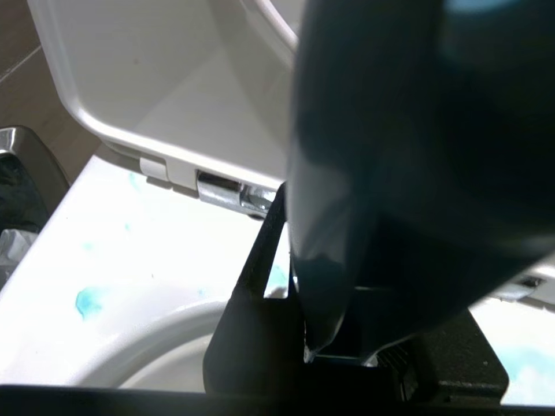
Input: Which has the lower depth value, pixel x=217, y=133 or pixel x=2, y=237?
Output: pixel x=217, y=133
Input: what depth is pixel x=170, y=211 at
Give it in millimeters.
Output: 256 millimeters
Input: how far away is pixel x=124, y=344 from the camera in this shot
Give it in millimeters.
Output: 220 millimeters
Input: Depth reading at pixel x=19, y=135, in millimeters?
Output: 445 millimeters
